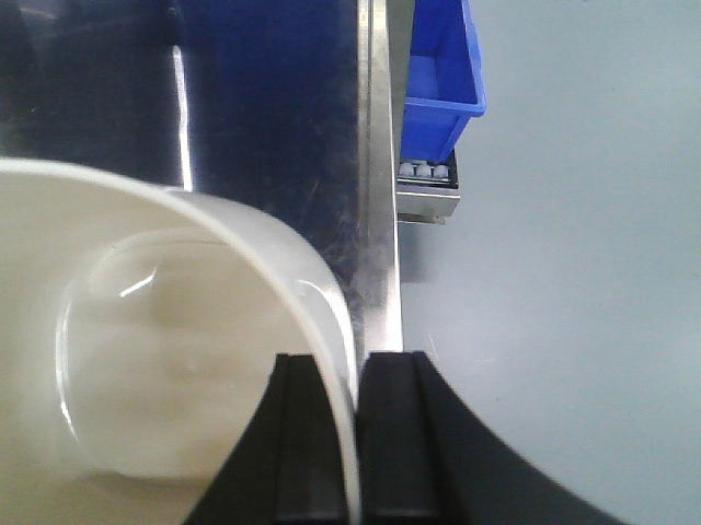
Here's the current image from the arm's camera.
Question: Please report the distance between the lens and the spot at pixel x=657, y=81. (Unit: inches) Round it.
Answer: Relative to the camera, the spot at pixel x=657, y=81 sits at a depth of 57in.

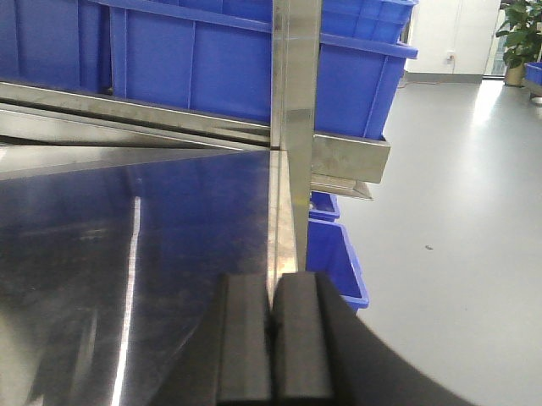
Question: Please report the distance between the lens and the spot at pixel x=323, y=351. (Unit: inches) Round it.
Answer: Relative to the camera, the spot at pixel x=323, y=351 sits at a depth of 3in.

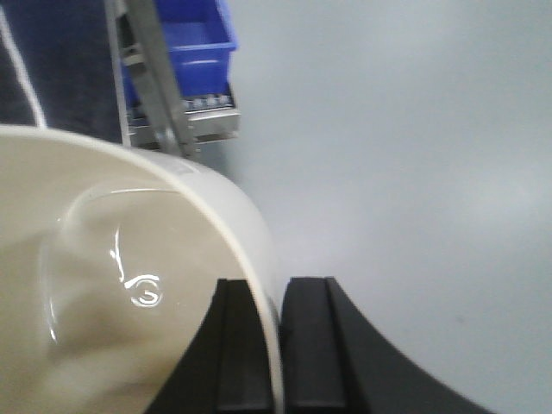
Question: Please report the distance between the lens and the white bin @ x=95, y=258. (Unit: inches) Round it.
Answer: Relative to the camera, the white bin @ x=95, y=258 sits at a depth of 7in.

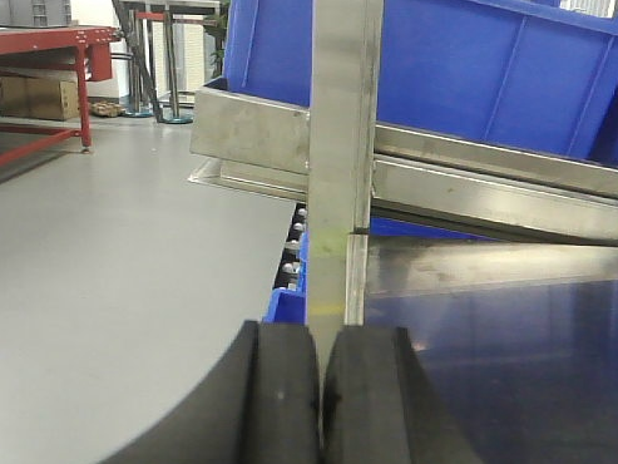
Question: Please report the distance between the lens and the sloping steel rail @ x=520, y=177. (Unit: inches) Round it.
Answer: Relative to the camera, the sloping steel rail @ x=520, y=177 sits at a depth of 25in.

